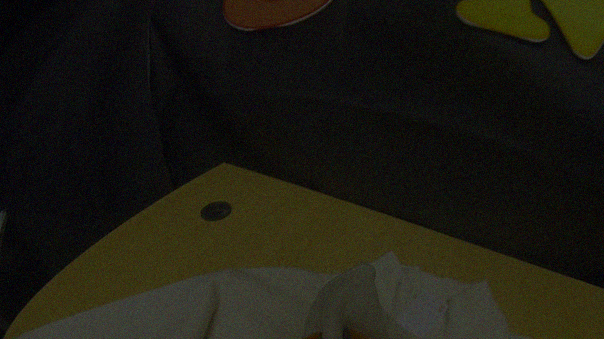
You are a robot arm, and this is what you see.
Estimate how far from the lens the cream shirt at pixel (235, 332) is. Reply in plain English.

The cream shirt at pixel (235, 332) lies at roughly 22.3 centimetres from the camera.

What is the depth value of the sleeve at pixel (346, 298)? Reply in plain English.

The estimated depth of the sleeve at pixel (346, 298) from the camera is 13.7 centimetres.

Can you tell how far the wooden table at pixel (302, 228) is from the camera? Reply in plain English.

Relative to the camera, the wooden table at pixel (302, 228) sits at a depth of 40.2 centimetres.

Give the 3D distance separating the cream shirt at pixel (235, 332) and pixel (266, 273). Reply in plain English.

Going straight from the cream shirt at pixel (235, 332) to pixel (266, 273) covers 9.6 centimetres.

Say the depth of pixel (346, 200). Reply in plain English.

Seen from the camera, pixel (346, 200) lies at a depth of 47.2 centimetres.

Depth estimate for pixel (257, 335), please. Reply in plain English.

The distance from the camera to pixel (257, 335) is 21.8 centimetres.

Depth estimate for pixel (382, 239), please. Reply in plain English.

Pixel (382, 239) sits 36.6 centimetres from the camera.

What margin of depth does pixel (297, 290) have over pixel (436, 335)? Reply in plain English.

Relative to pixel (436, 335), pixel (297, 290) is further back by 7.6 centimetres.

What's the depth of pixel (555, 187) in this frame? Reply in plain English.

The image puts pixel (555, 187) at a depth of 24.1 centimetres.

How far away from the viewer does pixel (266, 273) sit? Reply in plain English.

The camera sees pixel (266, 273) at a depth of 30.4 centimetres.

